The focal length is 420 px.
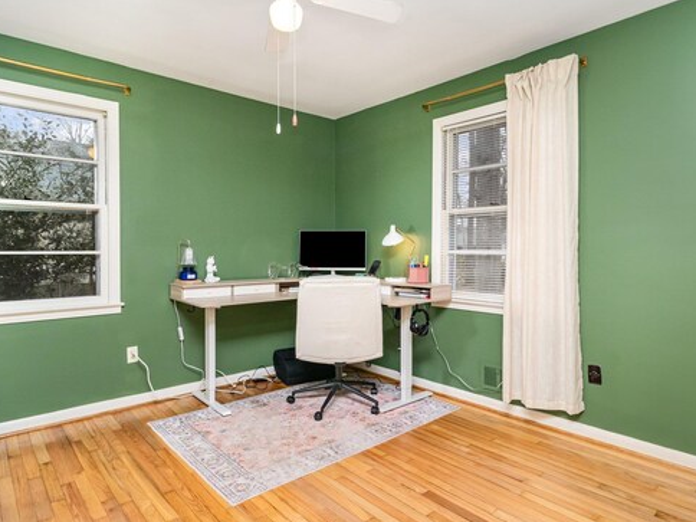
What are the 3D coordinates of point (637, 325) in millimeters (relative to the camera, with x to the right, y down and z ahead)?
(1671, 373, 2506)

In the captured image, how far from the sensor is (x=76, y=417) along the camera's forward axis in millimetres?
2855

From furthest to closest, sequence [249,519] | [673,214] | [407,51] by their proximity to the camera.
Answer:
1. [407,51]
2. [673,214]
3. [249,519]

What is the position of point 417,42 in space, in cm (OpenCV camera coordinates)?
(45, -142, 274)

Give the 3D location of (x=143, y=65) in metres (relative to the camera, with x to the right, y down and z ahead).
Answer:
(-1.50, -1.43, 3.03)

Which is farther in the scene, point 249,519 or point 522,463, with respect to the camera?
point 522,463

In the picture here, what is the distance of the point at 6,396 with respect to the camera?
2.61 m

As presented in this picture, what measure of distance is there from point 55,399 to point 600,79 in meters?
4.03

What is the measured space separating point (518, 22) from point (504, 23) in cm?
8

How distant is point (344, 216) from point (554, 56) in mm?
2269

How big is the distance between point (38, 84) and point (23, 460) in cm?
229

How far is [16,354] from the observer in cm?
264

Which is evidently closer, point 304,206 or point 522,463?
point 522,463

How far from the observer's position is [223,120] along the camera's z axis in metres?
3.58

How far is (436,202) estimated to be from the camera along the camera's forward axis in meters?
3.53

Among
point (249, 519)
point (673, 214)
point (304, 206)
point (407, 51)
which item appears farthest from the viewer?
point (304, 206)

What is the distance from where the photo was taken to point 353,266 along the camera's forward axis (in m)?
3.79

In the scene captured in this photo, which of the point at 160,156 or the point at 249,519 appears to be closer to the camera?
the point at 249,519

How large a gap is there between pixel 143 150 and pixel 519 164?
272 cm

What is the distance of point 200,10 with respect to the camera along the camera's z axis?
233 cm

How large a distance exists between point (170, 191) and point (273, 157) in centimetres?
105

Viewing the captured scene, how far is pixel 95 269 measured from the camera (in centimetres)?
303

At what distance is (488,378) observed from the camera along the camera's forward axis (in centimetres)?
319
